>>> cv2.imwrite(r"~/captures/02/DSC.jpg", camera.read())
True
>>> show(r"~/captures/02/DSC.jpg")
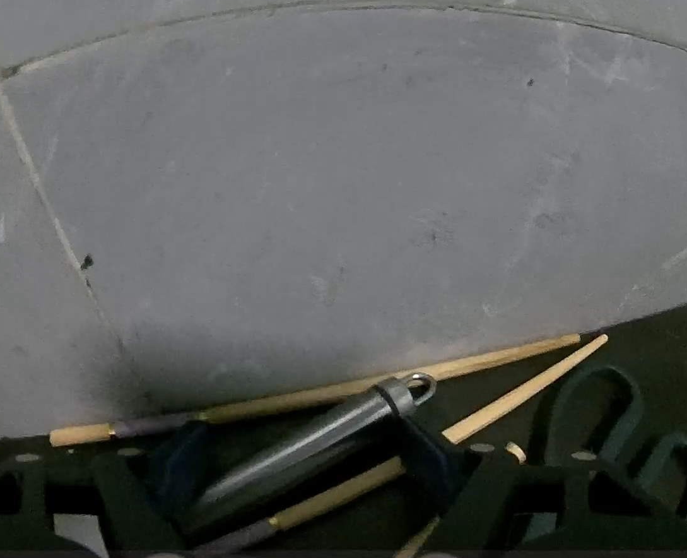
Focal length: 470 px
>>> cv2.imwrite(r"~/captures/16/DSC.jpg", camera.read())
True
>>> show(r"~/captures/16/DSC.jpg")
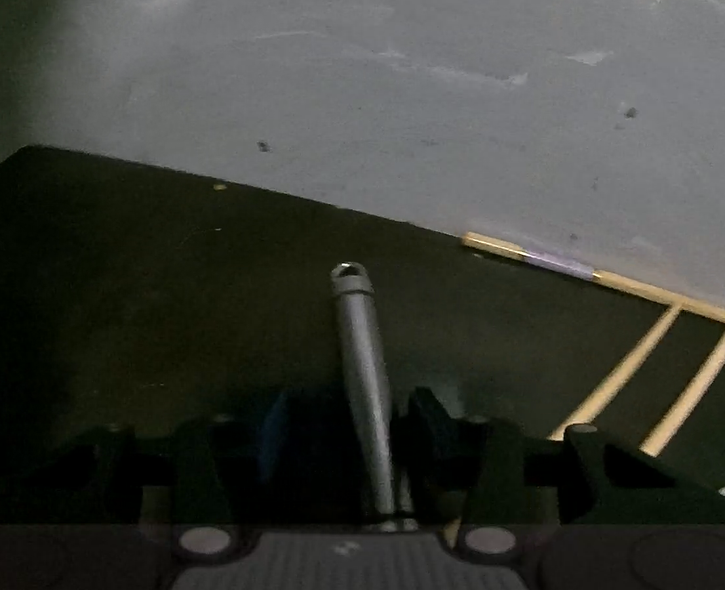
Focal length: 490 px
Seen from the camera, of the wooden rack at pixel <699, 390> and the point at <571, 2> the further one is the wooden rack at pixel <699, 390>.
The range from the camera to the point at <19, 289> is 20 cm.
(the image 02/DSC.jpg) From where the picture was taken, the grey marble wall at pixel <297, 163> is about 11 cm away.
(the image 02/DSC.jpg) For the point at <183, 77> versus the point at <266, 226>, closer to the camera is the point at <183, 77>.
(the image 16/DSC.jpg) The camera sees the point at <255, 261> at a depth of 21 cm.
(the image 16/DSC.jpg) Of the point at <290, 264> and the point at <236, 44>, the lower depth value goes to the point at <236, 44>.
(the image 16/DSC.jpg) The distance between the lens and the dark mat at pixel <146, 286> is 20 cm.
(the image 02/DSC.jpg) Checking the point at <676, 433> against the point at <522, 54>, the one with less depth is the point at <522, 54>.
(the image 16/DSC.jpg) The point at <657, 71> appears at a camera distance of 13 cm.
